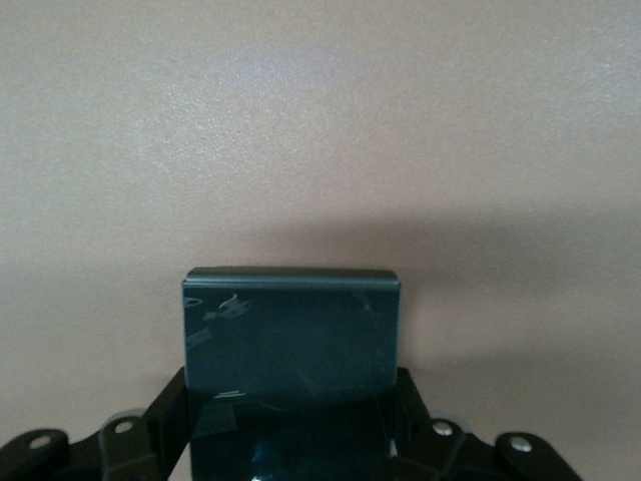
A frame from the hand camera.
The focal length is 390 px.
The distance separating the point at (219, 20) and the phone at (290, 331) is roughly 11.0 centimeters.
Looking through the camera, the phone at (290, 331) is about 12.9 centimeters away.
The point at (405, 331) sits 14.5 centimeters from the camera.
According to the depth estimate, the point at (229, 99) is 13.8 centimeters from the camera.
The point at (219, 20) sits 13.5 centimeters from the camera.
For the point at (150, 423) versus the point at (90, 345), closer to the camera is the point at (150, 423).
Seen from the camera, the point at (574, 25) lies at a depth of 12.7 centimeters.
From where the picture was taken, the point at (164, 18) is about 13.6 centimeters away.
